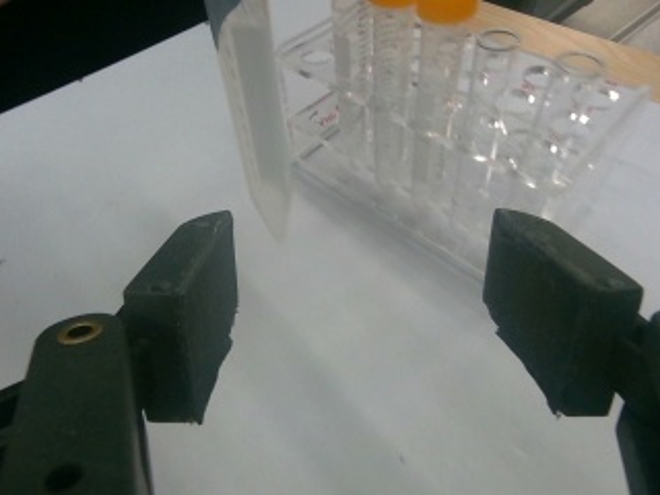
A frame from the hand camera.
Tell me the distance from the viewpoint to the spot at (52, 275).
23.8 centimeters
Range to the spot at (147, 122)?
32.0 centimeters
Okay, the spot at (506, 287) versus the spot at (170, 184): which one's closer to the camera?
the spot at (506, 287)
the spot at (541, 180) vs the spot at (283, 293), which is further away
the spot at (283, 293)
